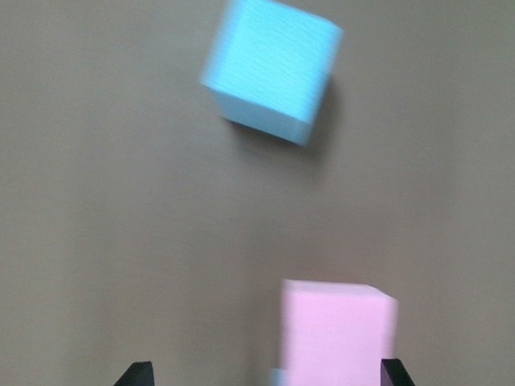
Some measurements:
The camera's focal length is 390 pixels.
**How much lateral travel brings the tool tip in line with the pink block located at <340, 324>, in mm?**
37 mm to the right

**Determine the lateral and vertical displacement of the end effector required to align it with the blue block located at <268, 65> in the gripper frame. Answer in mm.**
2 mm to the left; 143 mm up

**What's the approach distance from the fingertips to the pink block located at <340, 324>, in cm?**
roughly 4.4 cm

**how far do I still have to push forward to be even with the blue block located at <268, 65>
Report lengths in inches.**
roughly 2.7 in

